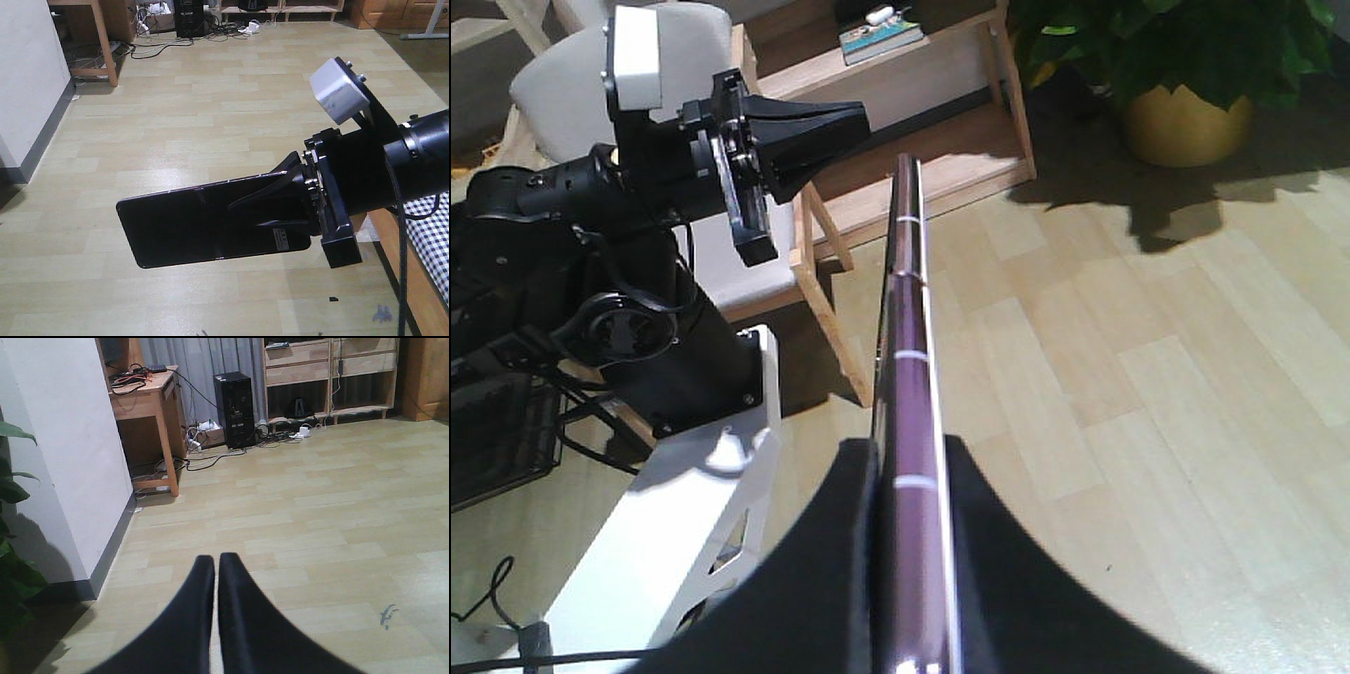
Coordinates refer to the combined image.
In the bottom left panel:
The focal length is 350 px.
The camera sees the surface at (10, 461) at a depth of 1.23 meters.
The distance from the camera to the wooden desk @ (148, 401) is 2.10 meters.
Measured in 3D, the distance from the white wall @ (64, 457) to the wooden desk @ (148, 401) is 0.84 meters.
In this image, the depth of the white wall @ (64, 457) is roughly 1.38 meters.
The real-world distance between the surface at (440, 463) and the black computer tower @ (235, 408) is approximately 1.55 meters.
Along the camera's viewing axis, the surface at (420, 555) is 1.51 meters out.
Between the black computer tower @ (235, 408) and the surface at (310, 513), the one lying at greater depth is the black computer tower @ (235, 408).
